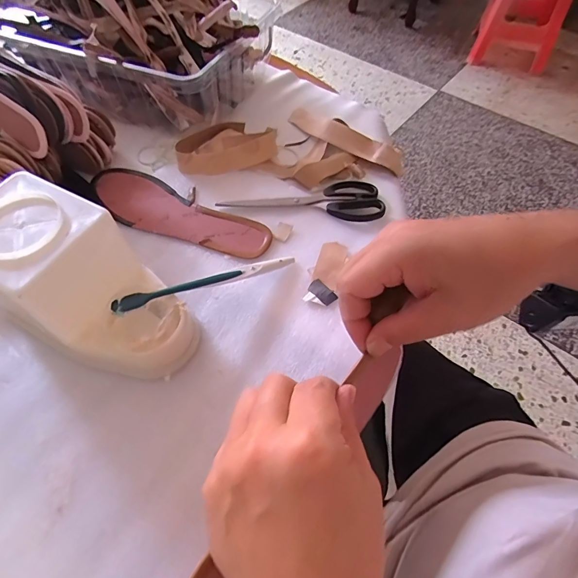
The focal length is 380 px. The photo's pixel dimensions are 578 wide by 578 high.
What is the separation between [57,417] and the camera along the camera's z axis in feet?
1.083

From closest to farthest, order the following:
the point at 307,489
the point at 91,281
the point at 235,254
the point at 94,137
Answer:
1. the point at 307,489
2. the point at 91,281
3. the point at 235,254
4. the point at 94,137

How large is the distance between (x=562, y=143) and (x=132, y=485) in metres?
1.974

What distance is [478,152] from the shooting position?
1.548m

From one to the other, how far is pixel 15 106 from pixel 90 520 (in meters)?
0.412

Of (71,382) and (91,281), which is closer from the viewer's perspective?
(91,281)

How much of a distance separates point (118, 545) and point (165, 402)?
0.348ft

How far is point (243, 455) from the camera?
18.7 centimetres

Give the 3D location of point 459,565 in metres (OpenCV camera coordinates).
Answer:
(0.142, 0.229, 0.314)

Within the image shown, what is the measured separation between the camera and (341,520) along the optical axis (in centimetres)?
17.0

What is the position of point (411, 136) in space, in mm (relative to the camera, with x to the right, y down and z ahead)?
(514, -640, 1588)

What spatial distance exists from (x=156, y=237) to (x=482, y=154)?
60.22 inches

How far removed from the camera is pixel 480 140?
1578mm

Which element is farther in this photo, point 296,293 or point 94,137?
point 94,137

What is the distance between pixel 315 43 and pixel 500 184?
1.228m

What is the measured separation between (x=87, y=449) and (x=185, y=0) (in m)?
0.558

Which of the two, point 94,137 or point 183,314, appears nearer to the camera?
point 183,314

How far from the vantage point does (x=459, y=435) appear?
0.477 metres

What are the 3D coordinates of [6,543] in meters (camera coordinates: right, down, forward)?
(-0.210, 0.189, 0.282)

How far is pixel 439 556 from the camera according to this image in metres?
0.371

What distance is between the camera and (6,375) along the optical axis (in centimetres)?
35.4

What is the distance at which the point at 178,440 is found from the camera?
31.6 cm

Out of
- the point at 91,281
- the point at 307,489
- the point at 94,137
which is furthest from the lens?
the point at 94,137
